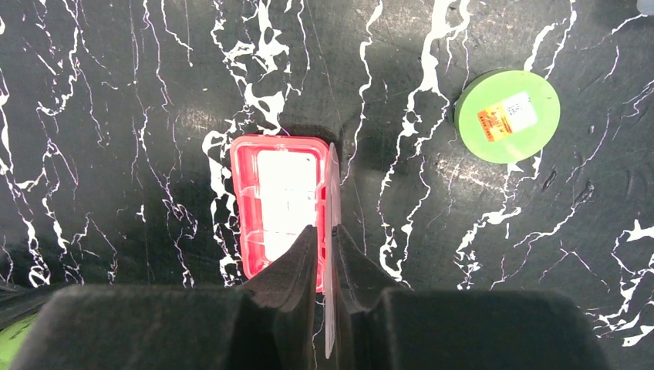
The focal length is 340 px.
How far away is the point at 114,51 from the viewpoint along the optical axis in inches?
8.99

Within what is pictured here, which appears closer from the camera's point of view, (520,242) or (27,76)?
(520,242)

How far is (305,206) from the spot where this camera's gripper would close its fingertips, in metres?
0.087

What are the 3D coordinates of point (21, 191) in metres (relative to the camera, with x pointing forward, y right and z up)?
(0.299, -0.276, -0.003)

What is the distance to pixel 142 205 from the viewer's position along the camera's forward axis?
0.900 ft

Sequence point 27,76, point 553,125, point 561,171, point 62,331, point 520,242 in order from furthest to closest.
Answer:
1. point 27,76
2. point 520,242
3. point 561,171
4. point 553,125
5. point 62,331

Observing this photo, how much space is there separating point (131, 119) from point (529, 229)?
287 mm

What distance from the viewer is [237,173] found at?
22.4cm

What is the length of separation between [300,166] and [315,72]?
60mm

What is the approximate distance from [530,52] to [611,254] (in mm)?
137

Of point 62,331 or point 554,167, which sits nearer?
point 62,331

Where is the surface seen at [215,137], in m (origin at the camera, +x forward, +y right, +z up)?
(0.236, -0.079, 0.036)

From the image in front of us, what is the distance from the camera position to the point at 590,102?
0.179 m

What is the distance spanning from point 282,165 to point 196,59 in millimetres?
89

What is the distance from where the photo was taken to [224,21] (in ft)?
0.673

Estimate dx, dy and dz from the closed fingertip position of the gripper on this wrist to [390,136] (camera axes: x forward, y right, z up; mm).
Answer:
(60, 41, 52)

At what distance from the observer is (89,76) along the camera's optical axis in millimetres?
240

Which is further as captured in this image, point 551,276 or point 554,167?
point 551,276

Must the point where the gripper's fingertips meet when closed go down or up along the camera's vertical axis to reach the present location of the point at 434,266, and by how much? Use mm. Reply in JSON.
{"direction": "down", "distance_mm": 36}

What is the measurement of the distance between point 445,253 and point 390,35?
5.77 inches

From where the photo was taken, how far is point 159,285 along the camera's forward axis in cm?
30.6

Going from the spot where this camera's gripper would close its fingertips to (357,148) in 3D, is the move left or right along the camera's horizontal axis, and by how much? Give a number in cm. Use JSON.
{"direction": "right", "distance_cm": 2.1}

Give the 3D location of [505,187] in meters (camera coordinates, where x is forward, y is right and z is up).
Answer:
(0.206, 0.110, 0.000)

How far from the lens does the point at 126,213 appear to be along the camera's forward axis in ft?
0.924

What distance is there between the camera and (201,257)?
281 millimetres

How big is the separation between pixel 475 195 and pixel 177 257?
0.242 m

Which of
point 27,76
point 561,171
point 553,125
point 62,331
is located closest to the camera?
point 62,331
